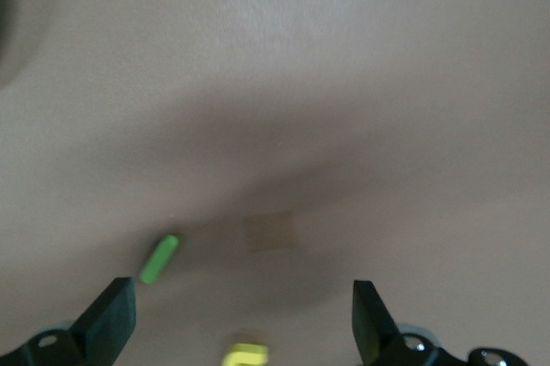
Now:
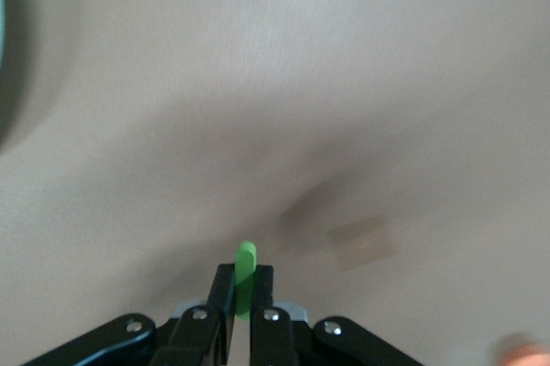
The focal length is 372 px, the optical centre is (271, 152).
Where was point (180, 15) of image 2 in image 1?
[143, 14]
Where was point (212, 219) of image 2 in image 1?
[148, 191]
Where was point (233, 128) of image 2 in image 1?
[176, 118]
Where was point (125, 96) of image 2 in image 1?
[87, 74]
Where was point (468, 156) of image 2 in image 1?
[370, 173]
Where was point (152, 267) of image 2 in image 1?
[91, 224]
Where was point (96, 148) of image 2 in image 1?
[55, 115]
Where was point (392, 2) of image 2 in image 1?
[325, 34]
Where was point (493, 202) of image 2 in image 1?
[385, 215]
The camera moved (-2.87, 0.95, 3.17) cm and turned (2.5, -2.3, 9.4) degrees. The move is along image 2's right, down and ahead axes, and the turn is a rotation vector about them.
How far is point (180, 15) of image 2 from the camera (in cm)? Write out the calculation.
Match in image 1: (143, 14)
Lens distortion: small
Corrected for the turn = (143, 14) rotated by (-2.5, 2.3, -9.4) degrees = (142, 55)
Shift in y = 55 - 15 = 40 px
Pixels from centre = 55 - 152 = -97 px
Depth = (focal length * move down - pixels from centre * move ahead) / shift = (372 * 0.95 - (-97) * 3.17) / 40 = (353.4 - (-307.49)) / 40 = 660.89 / 40 = 16.5 cm
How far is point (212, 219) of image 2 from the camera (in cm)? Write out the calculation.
Match in image 1: (148, 191)
Lens distortion: small
Corrected for the turn = (148, 191) rotated by (-2.5, 2.3, -9.4) degrees = (173, 225)
Shift in x = 173 - 212 = -39 px
Pixels from centre = 173 - 271 = -98 px
Depth = (focal length * move right - pixels from centre * move ahead) / shift = (372 * (-2.87) - (-98) * 3.17) / (-39) = (-1067.64 - (-310.66)) / (-39) = -756.98 / (-39) = 19.4 cm
